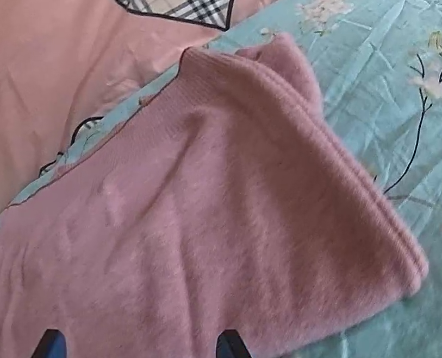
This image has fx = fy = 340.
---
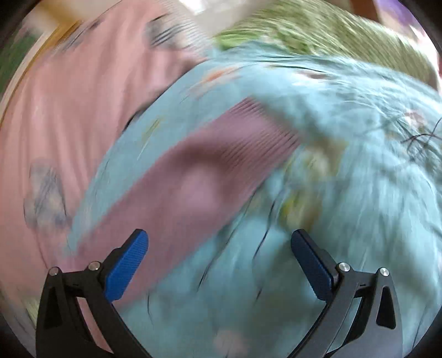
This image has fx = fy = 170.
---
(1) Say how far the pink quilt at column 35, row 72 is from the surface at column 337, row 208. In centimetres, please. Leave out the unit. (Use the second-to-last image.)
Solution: 41.5
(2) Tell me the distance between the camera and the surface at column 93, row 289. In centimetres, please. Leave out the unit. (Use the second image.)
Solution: 4.4
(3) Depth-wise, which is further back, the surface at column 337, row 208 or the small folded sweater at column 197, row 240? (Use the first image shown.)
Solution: small folded sweater at column 197, row 240
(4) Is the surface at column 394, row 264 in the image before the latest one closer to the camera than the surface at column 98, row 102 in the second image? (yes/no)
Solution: Yes
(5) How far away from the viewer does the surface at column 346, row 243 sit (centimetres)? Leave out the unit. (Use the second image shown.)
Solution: 7.5
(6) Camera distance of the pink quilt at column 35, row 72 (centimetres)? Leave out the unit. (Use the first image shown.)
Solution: 39.7
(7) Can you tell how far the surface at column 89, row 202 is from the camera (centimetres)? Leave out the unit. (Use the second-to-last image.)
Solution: 33.9
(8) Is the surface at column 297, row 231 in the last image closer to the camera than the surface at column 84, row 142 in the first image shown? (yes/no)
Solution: Yes
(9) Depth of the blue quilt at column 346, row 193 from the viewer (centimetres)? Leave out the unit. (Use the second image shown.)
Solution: 8.6
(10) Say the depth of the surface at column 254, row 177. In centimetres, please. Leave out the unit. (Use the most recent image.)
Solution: 13.0
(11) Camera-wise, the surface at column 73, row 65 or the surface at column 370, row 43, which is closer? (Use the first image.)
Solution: surface at column 370, row 43
